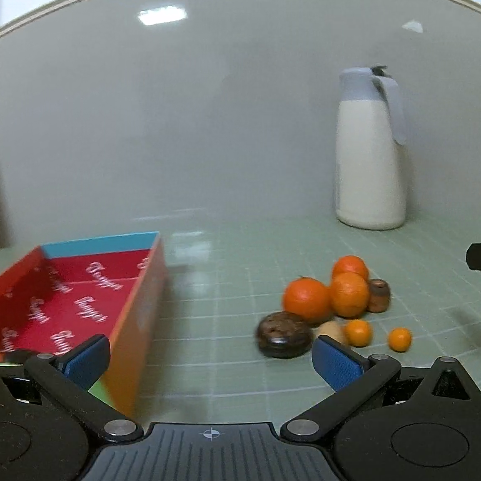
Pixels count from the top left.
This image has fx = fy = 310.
is the dark brown round fruit at pixel (285, 335) over 1 in wide
(yes/no)
Yes
What's the range from the camera to the dark brown round fruit at pixel (285, 335)?
~8.4 in
Estimate the distance from the camera to the small orange at pixel (358, 331).
~8.3 in
